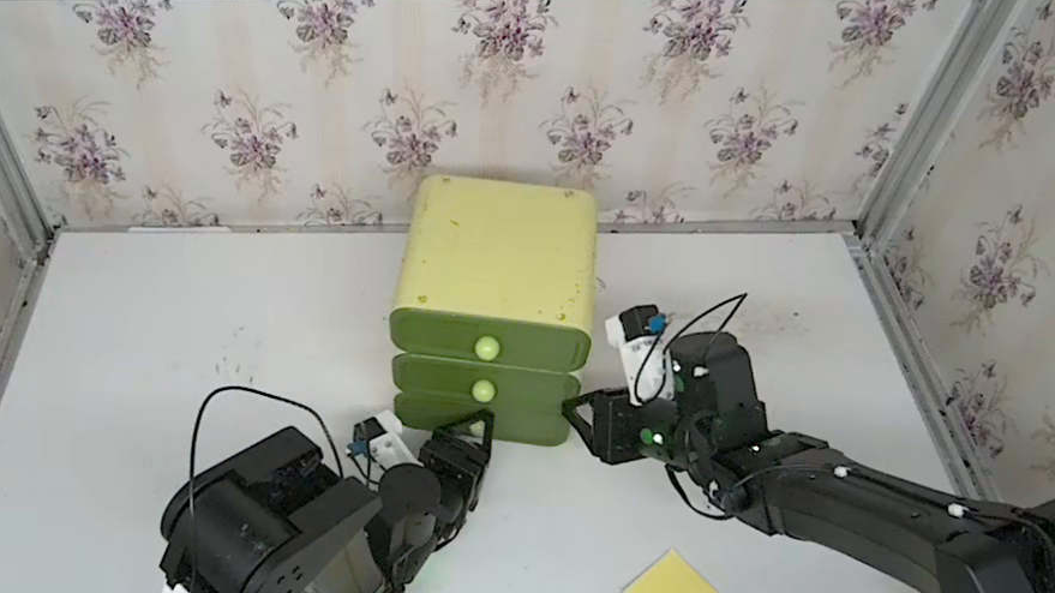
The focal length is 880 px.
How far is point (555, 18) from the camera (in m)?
1.05
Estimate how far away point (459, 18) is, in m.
1.04
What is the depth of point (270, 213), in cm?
124.2
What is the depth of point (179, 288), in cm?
121.8
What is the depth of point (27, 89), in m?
1.08
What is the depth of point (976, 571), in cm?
46.5
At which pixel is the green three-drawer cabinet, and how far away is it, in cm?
(490, 322), 84.9 cm
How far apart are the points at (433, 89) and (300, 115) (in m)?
0.18
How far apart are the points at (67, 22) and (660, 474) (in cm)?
82.7
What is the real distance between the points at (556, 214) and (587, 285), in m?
0.10
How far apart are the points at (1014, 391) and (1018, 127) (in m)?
0.30
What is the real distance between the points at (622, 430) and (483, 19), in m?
0.52
